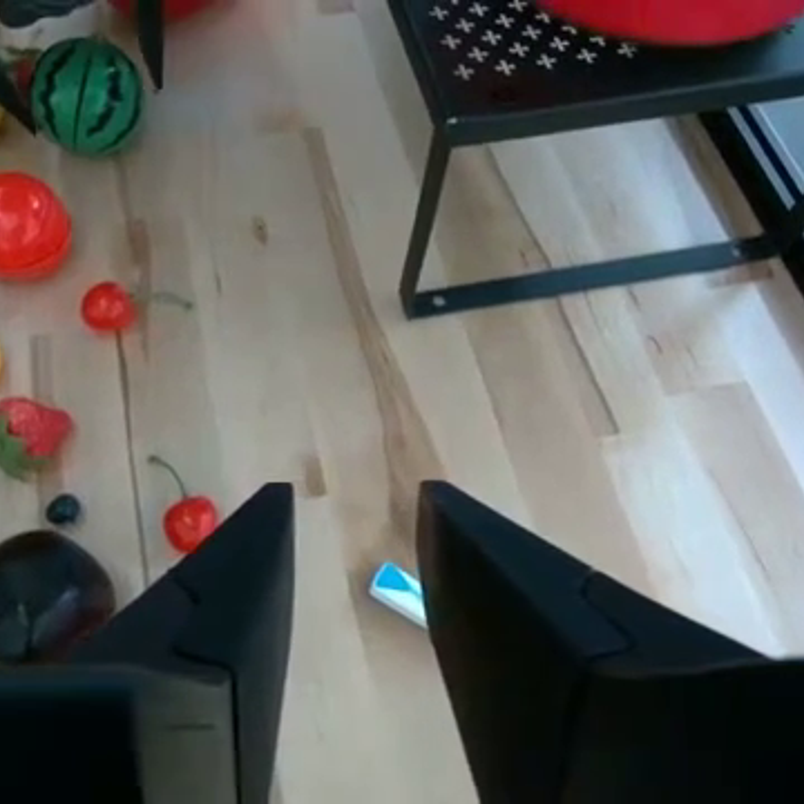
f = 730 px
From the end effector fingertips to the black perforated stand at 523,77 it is 8.4 in.
